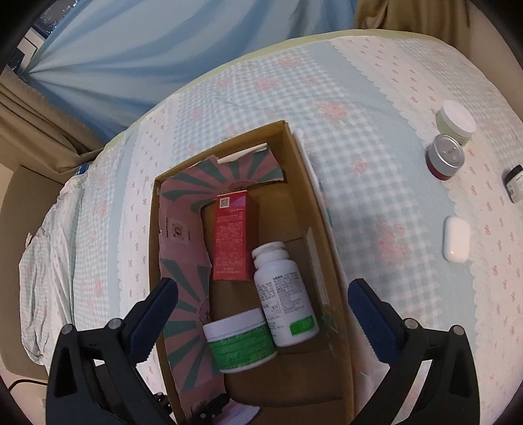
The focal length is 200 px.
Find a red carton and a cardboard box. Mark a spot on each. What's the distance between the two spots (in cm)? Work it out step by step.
Red carton: at (237, 210), depth ≈ 22.5 cm
Cardboard box: at (306, 385), depth ≈ 17.3 cm
Gap across the image ≈ 21.9 cm
Depth gap = 22.5 - 17.3 = 5.2 cm
Distance = √(gap across the image² + depth gap²) = √(21.9² + 5.2²) = 22.5 cm
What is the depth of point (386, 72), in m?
0.248
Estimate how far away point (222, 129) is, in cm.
33.1
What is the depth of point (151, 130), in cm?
43.6
